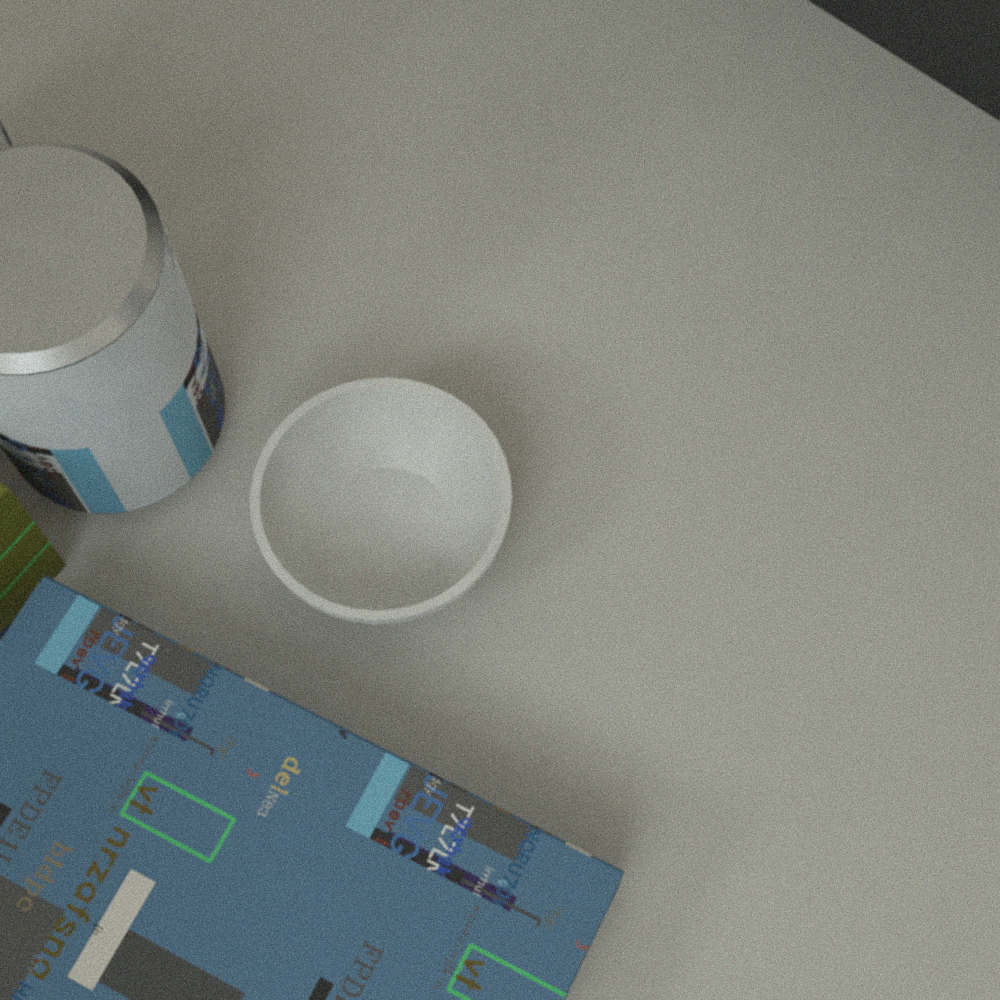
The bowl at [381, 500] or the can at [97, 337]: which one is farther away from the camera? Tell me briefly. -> My answer is the bowl.
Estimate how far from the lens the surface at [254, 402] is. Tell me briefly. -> I'd estimate 54.7 cm.
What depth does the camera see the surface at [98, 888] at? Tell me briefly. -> That's 45.4 cm.
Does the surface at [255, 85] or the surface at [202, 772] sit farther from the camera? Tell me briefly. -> I think the surface at [255, 85].
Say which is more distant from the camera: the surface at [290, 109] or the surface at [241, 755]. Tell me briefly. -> The surface at [290, 109] is further.
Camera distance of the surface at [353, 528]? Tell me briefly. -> Estimated at 52.5 cm.
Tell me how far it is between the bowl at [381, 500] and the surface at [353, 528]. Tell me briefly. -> 1.3 cm
